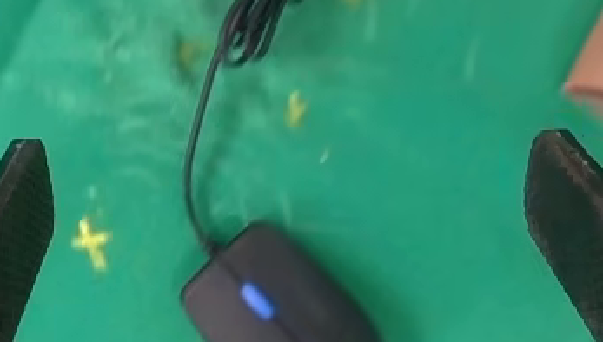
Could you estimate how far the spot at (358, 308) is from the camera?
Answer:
34.2 cm
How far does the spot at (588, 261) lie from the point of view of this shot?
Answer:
13.1 cm
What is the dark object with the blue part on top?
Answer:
A computer mouse
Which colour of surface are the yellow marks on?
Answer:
They are on a green surface
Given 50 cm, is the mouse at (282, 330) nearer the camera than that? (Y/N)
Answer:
Y
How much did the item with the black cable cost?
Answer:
Can't tell from the photo
